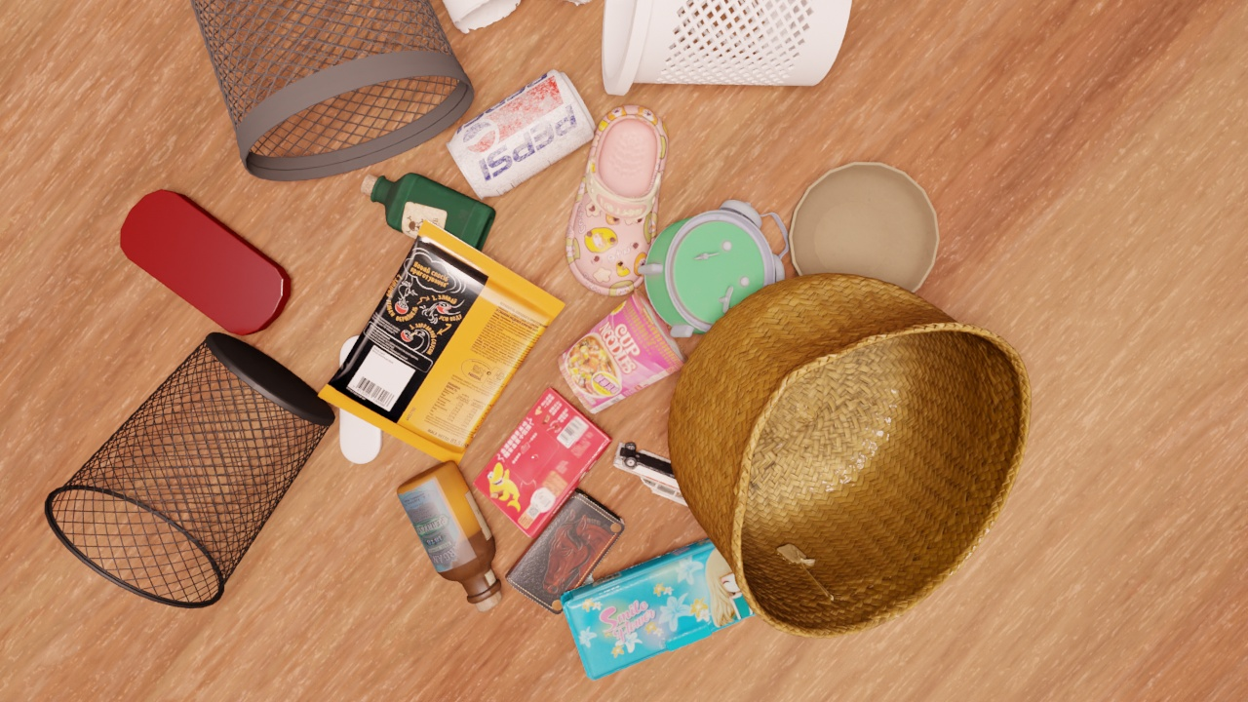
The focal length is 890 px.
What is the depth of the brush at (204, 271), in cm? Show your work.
Edge pixels: (131, 208), (277, 316)
Actual span across the view ≈ 18.6 cm
Apparent span = √((277 − 131)² + (316 − 208)²) = 182 px
Distance = focal length × actual span ÷ apparent span = 890 × 18.6 ÷ 182 = 91.0 cm
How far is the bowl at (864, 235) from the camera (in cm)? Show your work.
Edge pixels: (788, 227), (938, 226)
Actual span across the view ≈ 15.5 cm
Apparent span = √((938 − 788)² + (227 − 226)²) = 150 px
Distance = focal length × actual span ÷ apparent span = 890 × 15.5 ÷ 150 = 92.0 cm
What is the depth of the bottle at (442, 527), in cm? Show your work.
Edge pixels: (423, 471), (493, 607)
Actual span across the view ≈ 16.0 cm
Apparent span = √((493 − 423)² + (607 − 471)²) = 153 px
Distance = focal length × actual span ÷ apparent span = 890 × 16.0 ÷ 153 = 93.1 cm
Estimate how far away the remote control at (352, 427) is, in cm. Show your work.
Edge pixels: (358, 335), (358, 464)
Actual span across the view ≈ 13.7 cm
Apparent span = 464 − 335 = 129 px
Distance = focal length × actual span ÷ apparent span = 890 × 13.7 ÷ 129 = 94.5 cm
